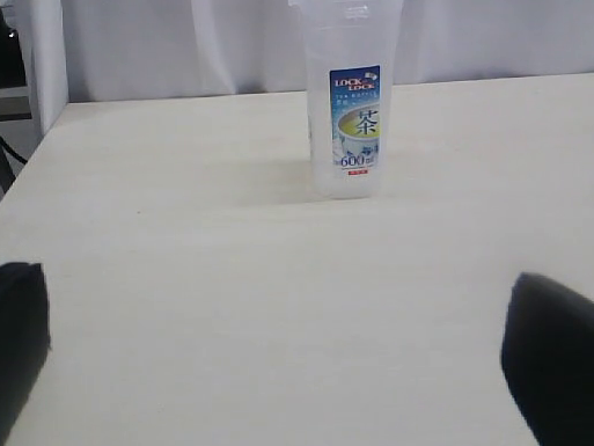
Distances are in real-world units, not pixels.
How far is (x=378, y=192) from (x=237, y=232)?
5.03 inches

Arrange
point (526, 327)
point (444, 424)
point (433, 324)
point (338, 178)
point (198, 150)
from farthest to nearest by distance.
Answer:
point (198, 150)
point (338, 178)
point (433, 324)
point (444, 424)
point (526, 327)

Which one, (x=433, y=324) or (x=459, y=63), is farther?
(x=459, y=63)

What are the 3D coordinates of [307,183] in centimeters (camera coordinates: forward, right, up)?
(51.1, 0.9, 3.5)

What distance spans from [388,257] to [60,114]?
0.432m

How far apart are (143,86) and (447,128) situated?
1.148 feet

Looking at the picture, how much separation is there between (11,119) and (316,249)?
489mm

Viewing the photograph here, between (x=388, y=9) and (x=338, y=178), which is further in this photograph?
(x=338, y=178)

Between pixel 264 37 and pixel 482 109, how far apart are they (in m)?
0.253

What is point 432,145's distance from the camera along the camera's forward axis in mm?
557

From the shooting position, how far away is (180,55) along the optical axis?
2.094 feet

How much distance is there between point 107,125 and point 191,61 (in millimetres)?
120

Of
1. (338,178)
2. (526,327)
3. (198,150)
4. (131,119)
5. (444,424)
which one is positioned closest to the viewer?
(526,327)

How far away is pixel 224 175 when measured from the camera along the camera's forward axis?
527 millimetres

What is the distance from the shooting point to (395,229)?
45.1cm

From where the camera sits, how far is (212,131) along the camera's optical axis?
0.598m

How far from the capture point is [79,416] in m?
0.327

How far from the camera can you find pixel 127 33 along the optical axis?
0.620 meters

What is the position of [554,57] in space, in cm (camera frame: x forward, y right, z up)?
(67.3, 30.3, 19.6)

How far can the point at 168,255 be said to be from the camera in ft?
1.432

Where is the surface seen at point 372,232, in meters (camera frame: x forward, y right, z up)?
(0.451, 0.059, -0.007)

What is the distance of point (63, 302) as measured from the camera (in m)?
0.400
